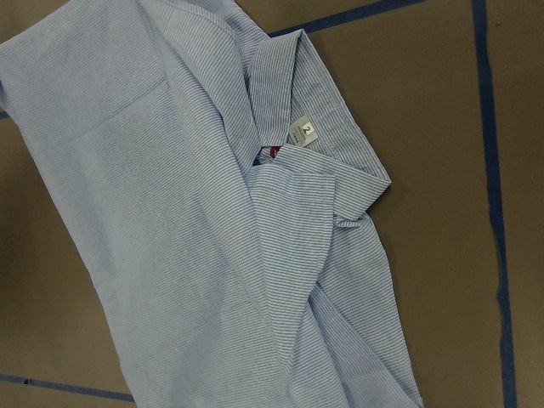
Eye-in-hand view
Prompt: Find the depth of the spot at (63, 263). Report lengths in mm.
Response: 525 mm.

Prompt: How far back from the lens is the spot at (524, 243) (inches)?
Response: Maybe 12.3 in.

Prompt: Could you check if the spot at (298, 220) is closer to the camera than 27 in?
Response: yes

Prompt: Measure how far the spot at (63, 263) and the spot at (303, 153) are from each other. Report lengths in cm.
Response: 37.2 cm

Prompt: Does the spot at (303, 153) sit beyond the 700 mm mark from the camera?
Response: no

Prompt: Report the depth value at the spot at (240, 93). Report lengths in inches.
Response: About 14.2 in.

